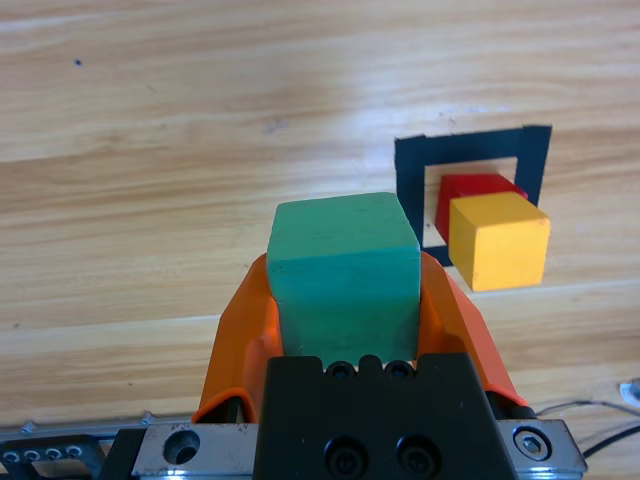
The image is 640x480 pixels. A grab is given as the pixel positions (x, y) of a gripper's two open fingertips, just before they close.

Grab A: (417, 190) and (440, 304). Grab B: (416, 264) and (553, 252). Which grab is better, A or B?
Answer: B

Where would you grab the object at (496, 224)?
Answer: [[419, 258], [556, 220]]

